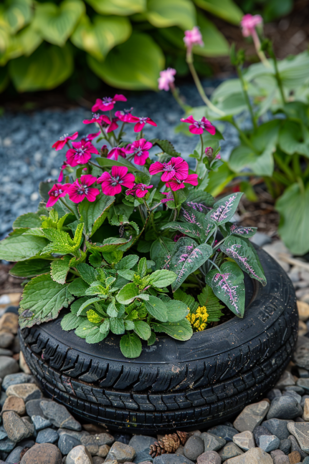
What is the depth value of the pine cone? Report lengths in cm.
94.8 centimeters

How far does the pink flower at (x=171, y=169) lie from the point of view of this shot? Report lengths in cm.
95.5 centimeters

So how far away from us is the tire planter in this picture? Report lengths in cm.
90.8 centimeters

